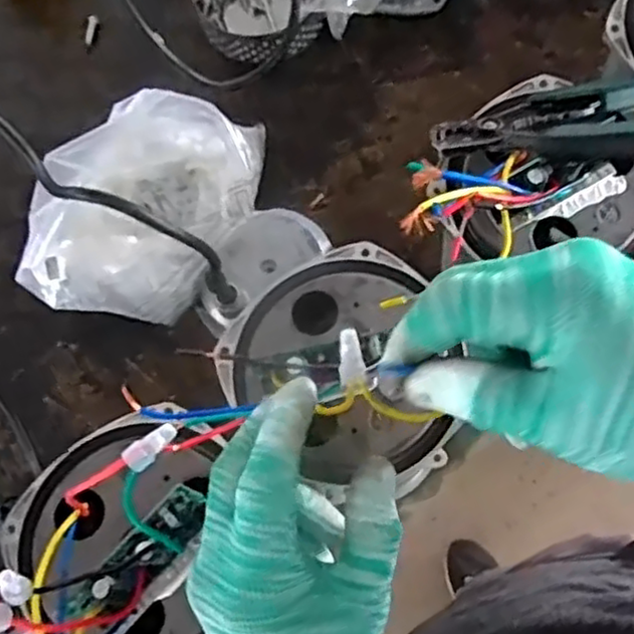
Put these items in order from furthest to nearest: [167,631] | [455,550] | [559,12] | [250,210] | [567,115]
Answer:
[455,550] > [559,12] > [250,210] > [567,115] > [167,631]

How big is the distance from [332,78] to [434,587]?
38.53 inches

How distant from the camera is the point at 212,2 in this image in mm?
774

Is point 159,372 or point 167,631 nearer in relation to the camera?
point 167,631

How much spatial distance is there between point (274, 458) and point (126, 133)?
39.8 centimetres

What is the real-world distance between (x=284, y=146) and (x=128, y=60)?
0.201m

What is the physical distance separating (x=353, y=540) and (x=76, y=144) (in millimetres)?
423

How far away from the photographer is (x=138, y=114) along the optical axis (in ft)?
1.950

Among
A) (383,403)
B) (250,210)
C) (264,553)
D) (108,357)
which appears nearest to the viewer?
(264,553)

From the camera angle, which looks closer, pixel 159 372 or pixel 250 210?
pixel 250 210

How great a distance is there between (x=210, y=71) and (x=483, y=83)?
0.931 feet

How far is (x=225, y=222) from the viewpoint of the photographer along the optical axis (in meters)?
0.572

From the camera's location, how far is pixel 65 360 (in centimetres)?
65.3

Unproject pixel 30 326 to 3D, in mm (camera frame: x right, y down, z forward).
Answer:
(-266, 11, 678)

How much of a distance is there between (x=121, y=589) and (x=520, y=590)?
9.78 inches

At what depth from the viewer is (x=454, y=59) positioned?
2.430 feet

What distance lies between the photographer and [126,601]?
0.334m

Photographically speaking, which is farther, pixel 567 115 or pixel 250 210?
pixel 250 210

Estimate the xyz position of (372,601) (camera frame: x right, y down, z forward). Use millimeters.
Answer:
(24, 125, 288)

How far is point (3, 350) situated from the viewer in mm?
659

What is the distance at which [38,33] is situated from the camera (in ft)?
2.566

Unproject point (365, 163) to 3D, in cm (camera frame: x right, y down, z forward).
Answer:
(5.1, -15.5, 70.9)

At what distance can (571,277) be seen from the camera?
224 mm
